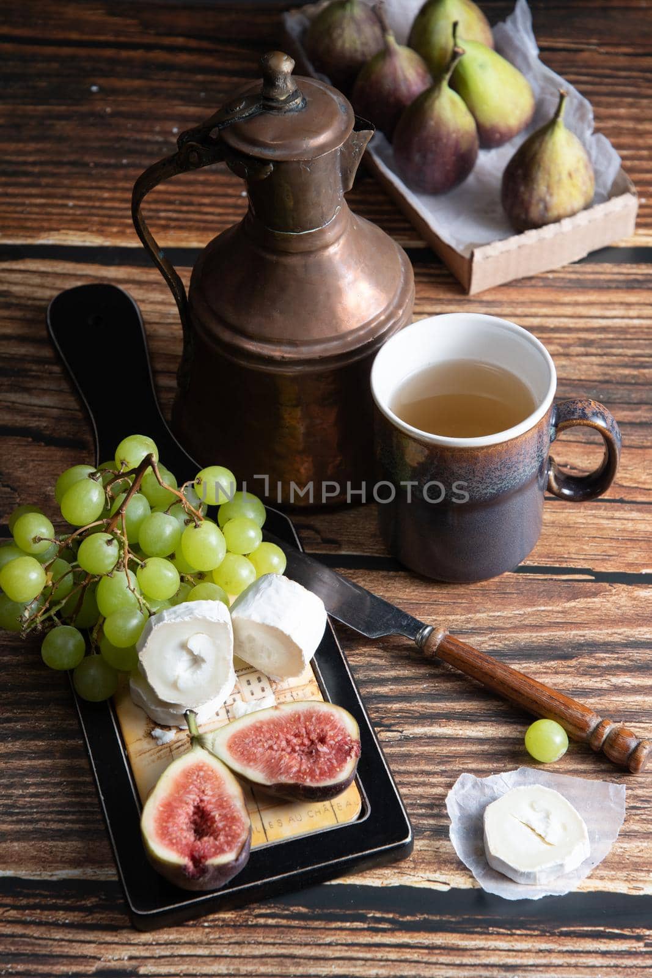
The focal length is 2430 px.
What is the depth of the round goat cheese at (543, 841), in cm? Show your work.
Edge pixels: (483, 834), (588, 834)
Actual size ≈ 4.5 cm
Size in pixels = 588 - 483 = 105 px
Depth = focal length * actual size / size in pixels = 2430 * 4.5 / 105 = 104.1 cm
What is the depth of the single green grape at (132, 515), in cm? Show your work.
Edge pixels: (115, 499), (138, 541)
Actual size ≈ 2.2 cm
Size in pixels = sqrt((138 - 115)^2 + (541 - 499)^2) = 48 px
Depth = focal length * actual size / size in pixels = 2430 * 2.2 / 48 = 111.4 cm
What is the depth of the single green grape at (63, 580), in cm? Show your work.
Edge pixels: (59, 558), (62, 600)
Actual size ≈ 1.9 cm
Size in pixels = sqrt((62 - 59)^2 + (600 - 558)^2) = 42 px
Depth = focal length * actual size / size in pixels = 2430 * 1.9 / 42 = 109.9 cm
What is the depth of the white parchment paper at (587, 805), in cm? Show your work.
Edge pixels: (447, 815), (625, 815)
Actual size ≈ 7.7 cm
Size in pixels = 625 - 447 = 178 px
Depth = focal length * actual size / size in pixels = 2430 * 7.7 / 178 = 105.1 cm
